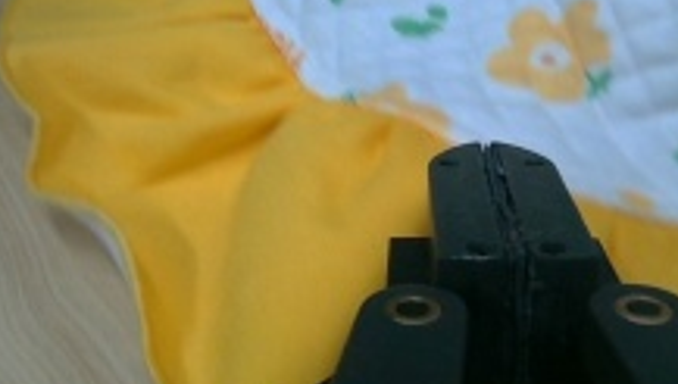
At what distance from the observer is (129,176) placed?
0.174 m

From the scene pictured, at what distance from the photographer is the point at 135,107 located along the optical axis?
18.1 cm

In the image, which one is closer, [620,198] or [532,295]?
[532,295]

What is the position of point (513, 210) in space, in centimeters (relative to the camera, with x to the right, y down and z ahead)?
(2.2, 0.2, 8.4)

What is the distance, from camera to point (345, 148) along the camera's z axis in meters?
0.139

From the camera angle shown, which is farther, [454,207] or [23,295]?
[23,295]

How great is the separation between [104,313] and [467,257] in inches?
4.47

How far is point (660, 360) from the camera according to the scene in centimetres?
5.8

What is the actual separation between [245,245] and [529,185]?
5.5 centimetres

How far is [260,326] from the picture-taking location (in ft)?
0.346

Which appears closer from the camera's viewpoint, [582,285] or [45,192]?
[582,285]

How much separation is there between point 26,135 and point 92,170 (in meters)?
0.039

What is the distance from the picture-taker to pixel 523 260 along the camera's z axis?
76mm

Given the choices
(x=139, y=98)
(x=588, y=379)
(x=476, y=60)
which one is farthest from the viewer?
(x=139, y=98)

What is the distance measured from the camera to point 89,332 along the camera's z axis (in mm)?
163

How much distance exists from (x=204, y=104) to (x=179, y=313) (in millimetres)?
57

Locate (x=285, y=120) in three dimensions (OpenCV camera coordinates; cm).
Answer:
(-1.2, -1.7, 16.5)

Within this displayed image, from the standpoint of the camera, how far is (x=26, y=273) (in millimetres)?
177

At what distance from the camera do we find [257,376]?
0.103 m

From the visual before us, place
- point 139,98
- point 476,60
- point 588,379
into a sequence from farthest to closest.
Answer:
point 139,98, point 476,60, point 588,379

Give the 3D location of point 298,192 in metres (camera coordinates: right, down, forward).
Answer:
(-0.007, 0.000, 0.128)

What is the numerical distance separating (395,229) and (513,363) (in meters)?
0.041
